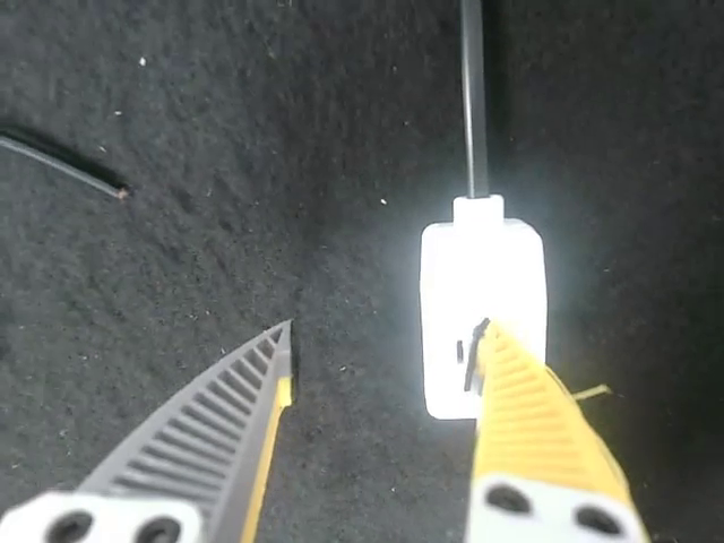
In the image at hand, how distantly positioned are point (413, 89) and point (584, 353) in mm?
82

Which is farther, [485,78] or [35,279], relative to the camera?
[35,279]

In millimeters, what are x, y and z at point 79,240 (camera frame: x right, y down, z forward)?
(-77, -6, 148)

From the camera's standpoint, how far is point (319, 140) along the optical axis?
5.19 inches

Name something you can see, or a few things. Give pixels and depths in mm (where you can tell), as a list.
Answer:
- socket cord (472,102)
- white outlet socket (481,284): 124 mm

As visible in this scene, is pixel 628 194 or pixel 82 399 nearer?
pixel 628 194

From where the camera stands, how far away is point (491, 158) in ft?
0.420

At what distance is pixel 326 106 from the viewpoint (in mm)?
129

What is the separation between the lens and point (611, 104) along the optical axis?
12.1 centimetres

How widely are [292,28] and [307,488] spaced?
0.433 ft

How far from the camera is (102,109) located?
13.6 cm

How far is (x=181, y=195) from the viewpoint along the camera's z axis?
0.460ft

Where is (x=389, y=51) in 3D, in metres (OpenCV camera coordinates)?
(0.010, -0.051, 0.124)

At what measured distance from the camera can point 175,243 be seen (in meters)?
0.144

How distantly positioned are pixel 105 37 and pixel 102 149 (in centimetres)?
2.8

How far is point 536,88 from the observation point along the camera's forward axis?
12.2 cm

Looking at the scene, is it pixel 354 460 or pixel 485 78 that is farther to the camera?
pixel 354 460

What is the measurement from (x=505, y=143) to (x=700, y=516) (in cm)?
12.3
